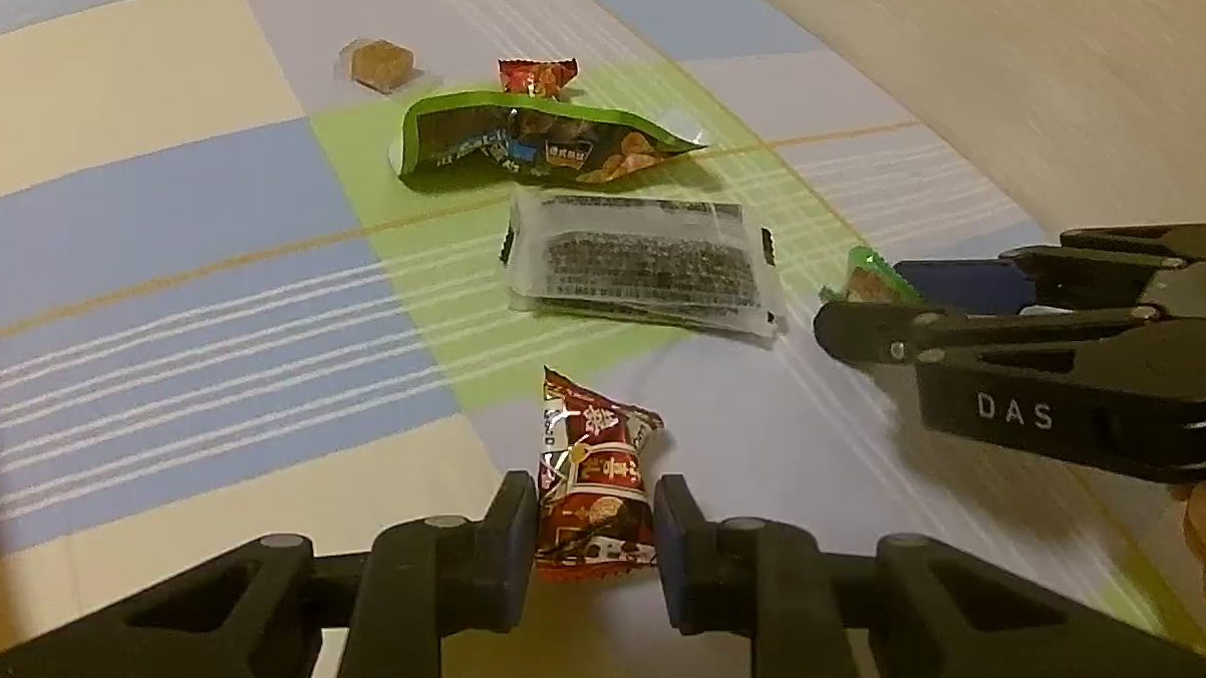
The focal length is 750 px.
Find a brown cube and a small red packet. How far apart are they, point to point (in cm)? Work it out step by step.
Brown cube: at (380, 64), depth ≈ 28.5 cm
Small red packet: at (593, 494), depth ≈ 15.1 cm
Difference in the image plane ≈ 16.3 cm
Depth difference = 28.5 - 15.1 = 13.4 cm
Distance = sqrt(difference in the image plane^2 + depth difference^2) = sqrt(16.3^2 + 13.4^2) = 21.1 cm
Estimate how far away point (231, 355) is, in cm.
19.5
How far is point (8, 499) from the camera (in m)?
0.148
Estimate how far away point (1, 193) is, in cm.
21.4
